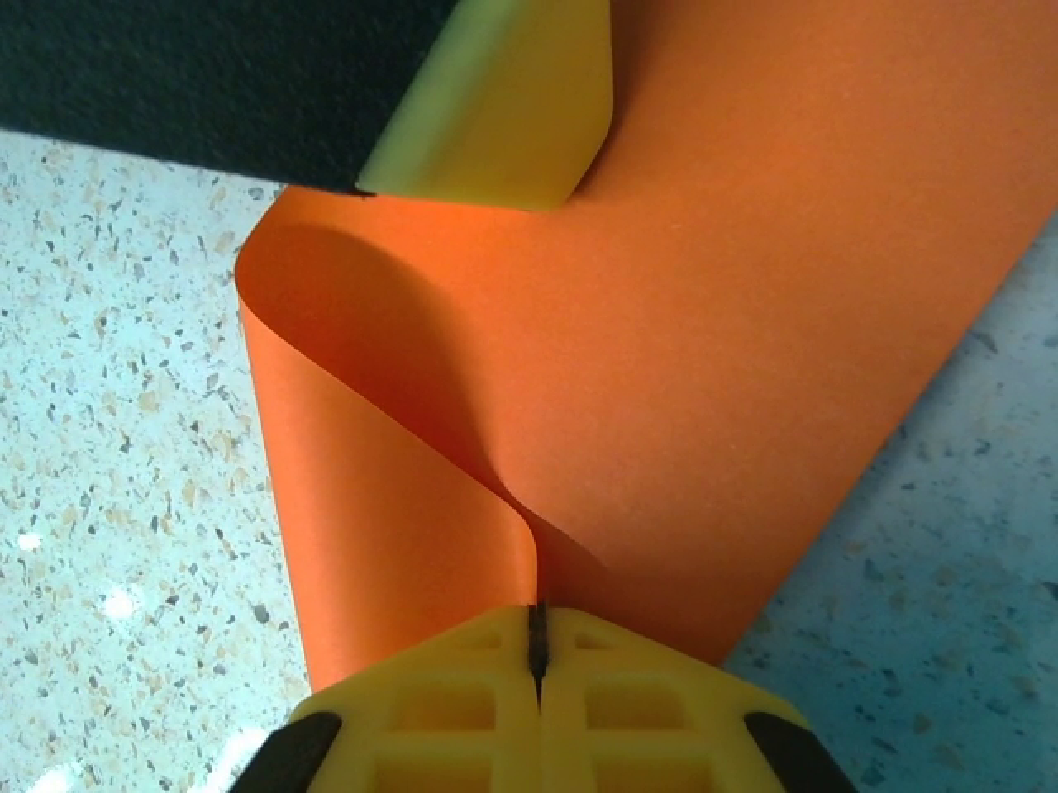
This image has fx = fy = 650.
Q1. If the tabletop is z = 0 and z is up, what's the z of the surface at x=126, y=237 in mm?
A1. ~0 mm.

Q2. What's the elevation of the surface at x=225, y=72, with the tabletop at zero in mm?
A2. ~53 mm.

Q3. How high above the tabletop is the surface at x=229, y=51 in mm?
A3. ~53 mm.

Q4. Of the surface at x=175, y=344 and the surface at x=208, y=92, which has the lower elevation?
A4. The surface at x=175, y=344.

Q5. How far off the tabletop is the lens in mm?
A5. ~88 mm.

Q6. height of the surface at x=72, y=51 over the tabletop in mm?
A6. ~60 mm.

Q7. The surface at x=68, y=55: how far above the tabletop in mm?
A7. ~60 mm.

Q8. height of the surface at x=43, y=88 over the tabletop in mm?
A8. ~60 mm.

